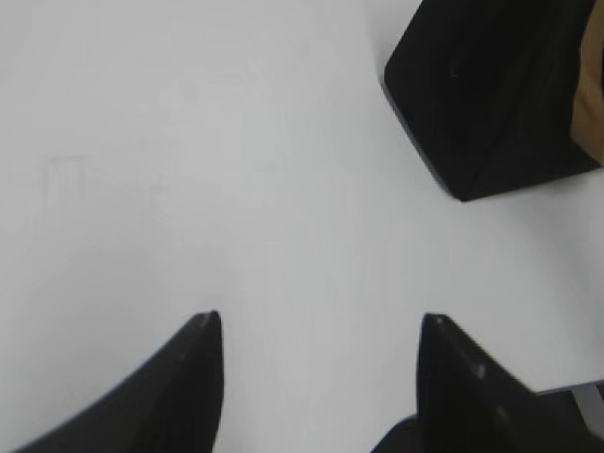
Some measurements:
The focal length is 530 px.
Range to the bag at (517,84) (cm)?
31.2
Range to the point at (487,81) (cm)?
33.3
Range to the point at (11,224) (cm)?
36.4
